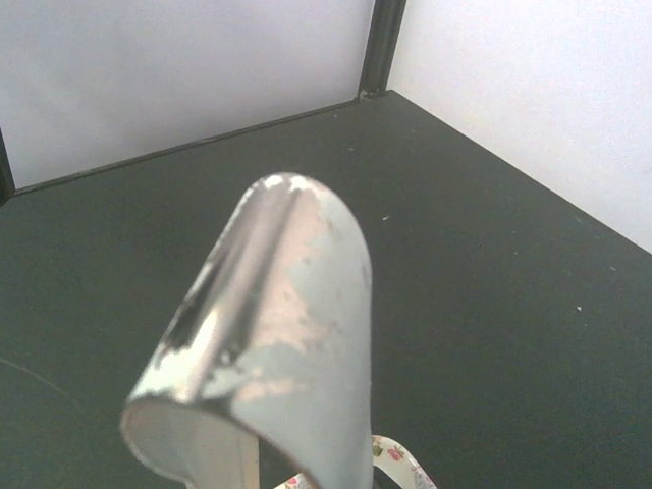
What is the distance between the camera and the spot at pixel x=235, y=101?
(1) 97.9 in
(2) 21.6 in
(3) 46.0 in
Answer:
2
What's the z-distance of the spot at pixel x=522, y=224 from the camera?
(1) 17.4 in
(2) 3.7 in
(3) 37.9 in
(4) 8.0 in
Answer:
1
Which has more distance from the camera: the spot at pixel x=457, y=102 or the spot at pixel x=40, y=290?
(1) the spot at pixel x=40, y=290
(2) the spot at pixel x=457, y=102
Answer:
2
I want to know how far the spot at pixel x=508, y=34 is from the camera.
(1) 38.4 in
(2) 19.6 in
Answer:
2
Which is closest to the camera between the spot at pixel x=589, y=95 and the spot at pixel x=284, y=45?
(1) the spot at pixel x=284, y=45
(2) the spot at pixel x=589, y=95
Answer:
2
How much distance lies between the spot at pixel x=40, y=290 and the spot at pixel x=457, y=102, point to point?
(1) 33.3 in
(2) 20.2 in
Answer:
2
